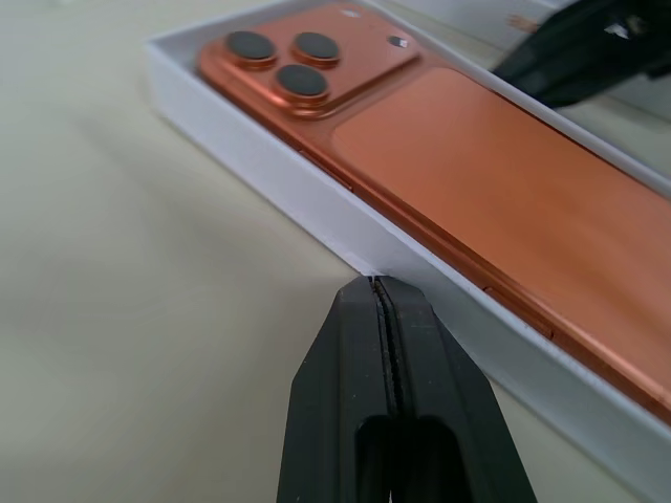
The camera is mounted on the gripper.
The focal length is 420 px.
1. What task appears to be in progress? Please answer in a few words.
Gripping a box containing a phone
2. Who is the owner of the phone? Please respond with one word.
Unknown
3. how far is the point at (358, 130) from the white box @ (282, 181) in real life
2.4 centimetres
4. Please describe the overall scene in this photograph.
An orange phone with a cluster of dark camera lenses lies face down in a shallow white box on a pale surface. Dark gripper fingers are visible at the bottom and at the upper right, on either side of the box. Part of another white object can be seen in the blurred background.
